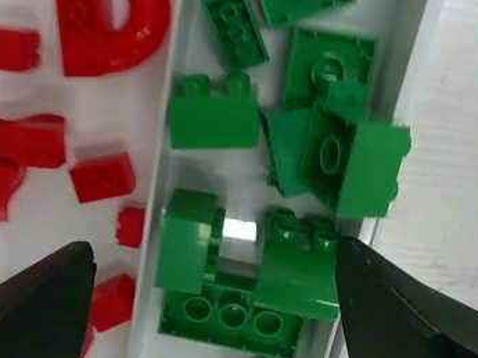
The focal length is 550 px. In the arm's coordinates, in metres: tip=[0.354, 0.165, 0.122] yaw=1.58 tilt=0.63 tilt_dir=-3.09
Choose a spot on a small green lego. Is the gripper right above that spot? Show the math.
Small green lego: at (194, 217)
Spot straight below the gripper: (227, 174)
Gap right in the image: about -0.012 m
Gap up in the image: about -0.010 m
Image right, in the arm's axes = (cos(yaw), sin(yaw)) = (cos(1.58), sin(1.58)) = (-0.009, 1.000)
Image up, in the arm's axes = (-sin(yaw), cos(yaw)) = (-1.000, -0.009)
Move = gap right * image right + gap up * image up = -0.012 * (-0.009, 1.000) + (-0.010) * (-1.000, -0.009) = (0.010, -0.012) m
New position = tip + move = (0.354, 0.165) + (0.010, -0.012) = (0.364, 0.153) m
Length of the move = sqrt(0.010^2 + (-0.012)^2) = 0.016 m
Lined up (within 0.02 m)? 0.016 < 0.02, so yes
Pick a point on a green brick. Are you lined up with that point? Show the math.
Green brick: at (234, 29)
Spot straight below the gripper: (227, 174)
Gap right in the image: about 0.005 m
Gap up in the image: about 0.060 m
Image right, in the arm's axes = (cos(yaw), sin(yaw)) = (cos(1.58), sin(1.58)) = (-0.009, 1.000)
Image up, in the arm's axes = (-sin(yaw), cos(yaw)) = (-1.000, -0.009)
Move = gap right * image right + gap up * image up = 0.005 * (-0.009, 1.000) + 0.060 * (-1.000, -0.009) = (-0.060, 0.004) m
New position = tip + move = (0.354, 0.165) + (-0.060, 0.004) = (0.294, 0.169) m
Length of the move = sqrt((-0.060)^2 + 0.004^2) = 0.060 m
Lined up (within 0.02 m)? 0.060 >= 0.02, so no
